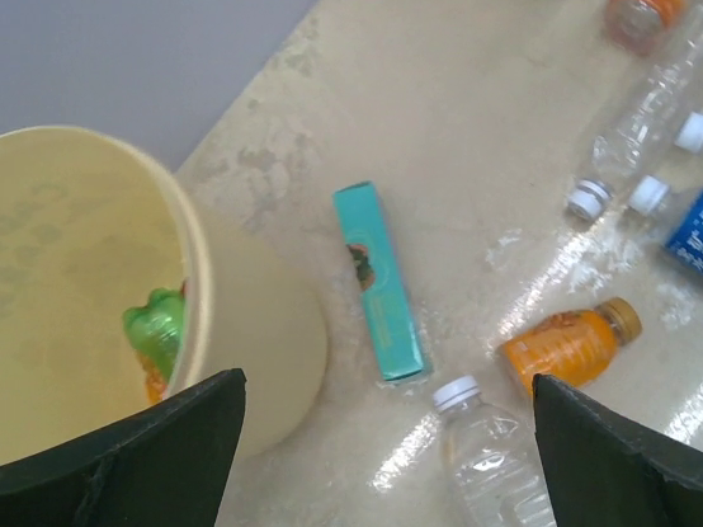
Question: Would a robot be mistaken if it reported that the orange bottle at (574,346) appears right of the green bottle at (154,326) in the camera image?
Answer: no

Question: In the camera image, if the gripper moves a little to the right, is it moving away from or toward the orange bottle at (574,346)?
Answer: toward

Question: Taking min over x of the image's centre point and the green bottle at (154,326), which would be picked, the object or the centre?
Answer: the object

